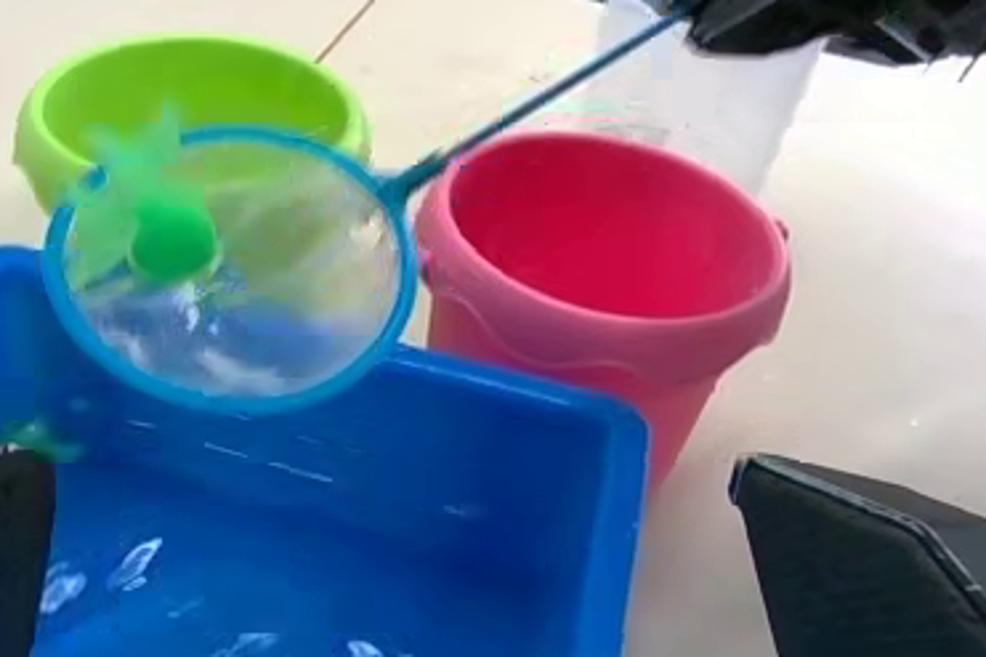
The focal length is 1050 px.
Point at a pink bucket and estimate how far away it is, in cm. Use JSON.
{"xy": [596, 262], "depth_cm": 37.0}
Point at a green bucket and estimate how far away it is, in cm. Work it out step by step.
Location: (205, 81)
Opposite edges: (16, 138), (344, 85)
Size in the image = √((344 − 16)² + (138 − 85)²) = 332 px
Actual size ≈ 11.7 cm
Distance = focal length × actual size / size in the image = 1050 × 11.7 / 332 = 37.0 cm
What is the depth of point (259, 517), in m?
0.313
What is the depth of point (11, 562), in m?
0.085
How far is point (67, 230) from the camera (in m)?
0.222
